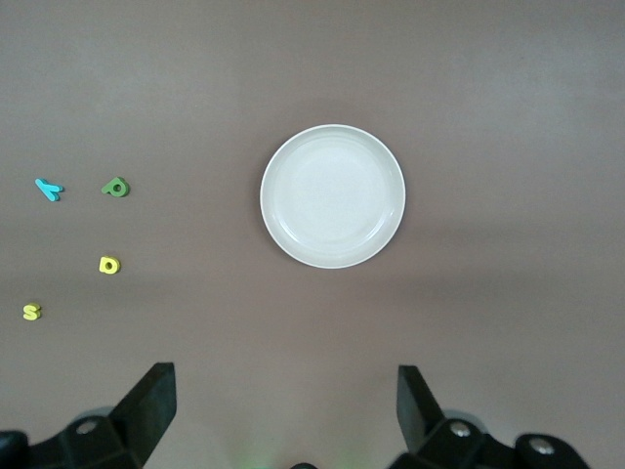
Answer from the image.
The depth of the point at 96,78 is 19.4 in.
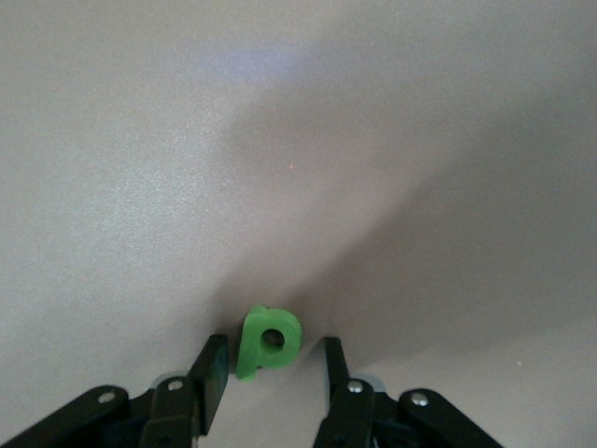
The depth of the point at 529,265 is 5.8 in.
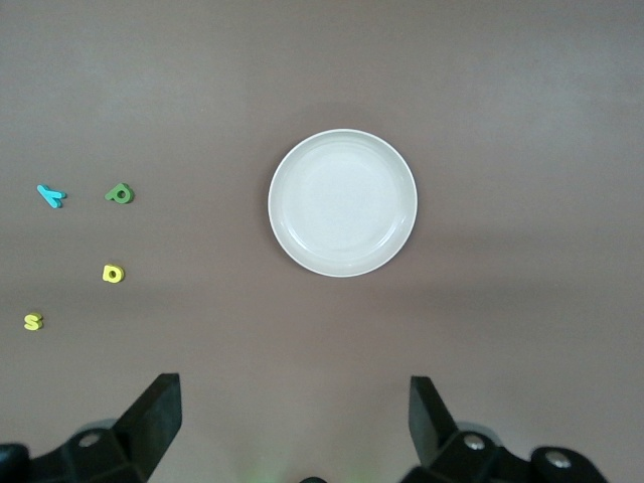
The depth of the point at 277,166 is 20.7 in.
